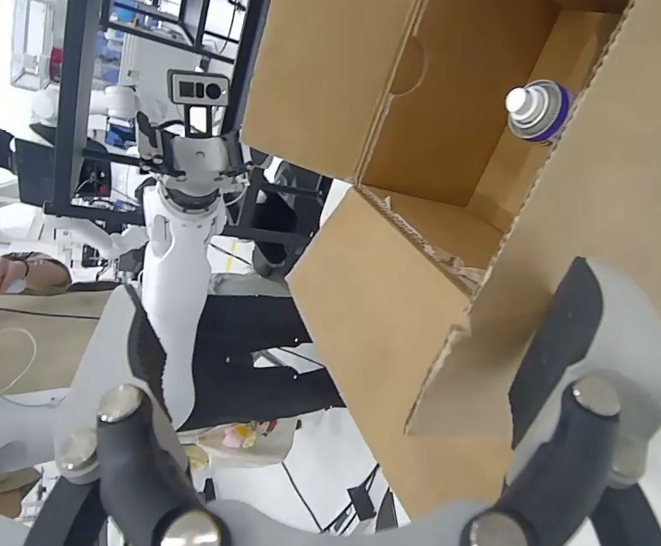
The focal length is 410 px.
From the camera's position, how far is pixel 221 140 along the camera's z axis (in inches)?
17.50

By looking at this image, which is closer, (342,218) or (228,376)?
(342,218)

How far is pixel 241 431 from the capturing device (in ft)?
4.633

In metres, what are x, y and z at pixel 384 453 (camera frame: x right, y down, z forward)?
(0.033, 0.117, 0.272)

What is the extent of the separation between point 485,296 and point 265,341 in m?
1.004

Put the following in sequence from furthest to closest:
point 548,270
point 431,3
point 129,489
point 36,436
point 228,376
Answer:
point 228,376, point 36,436, point 431,3, point 548,270, point 129,489

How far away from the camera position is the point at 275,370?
1089mm

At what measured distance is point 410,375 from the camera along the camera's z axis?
27.7cm

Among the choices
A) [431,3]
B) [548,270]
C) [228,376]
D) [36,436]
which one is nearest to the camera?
[548,270]

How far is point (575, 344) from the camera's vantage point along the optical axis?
0.082m

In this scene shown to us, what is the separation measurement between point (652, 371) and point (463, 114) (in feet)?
1.159

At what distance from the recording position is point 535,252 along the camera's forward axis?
114mm

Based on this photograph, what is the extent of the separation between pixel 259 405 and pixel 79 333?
0.430 metres

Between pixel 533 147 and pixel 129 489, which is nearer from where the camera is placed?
pixel 129 489

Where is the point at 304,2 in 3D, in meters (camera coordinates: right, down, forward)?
(-0.025, -0.222, 0.327)

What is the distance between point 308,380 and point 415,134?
2.868 feet

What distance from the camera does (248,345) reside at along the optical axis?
105.4cm

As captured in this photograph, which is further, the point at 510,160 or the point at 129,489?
the point at 510,160

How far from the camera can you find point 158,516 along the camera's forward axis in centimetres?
6.7

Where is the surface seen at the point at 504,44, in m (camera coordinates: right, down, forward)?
(0.159, -0.208, 0.352)

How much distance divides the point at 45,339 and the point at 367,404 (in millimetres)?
758

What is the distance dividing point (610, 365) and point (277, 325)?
1.051 meters

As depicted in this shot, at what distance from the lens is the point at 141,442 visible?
0.251 ft
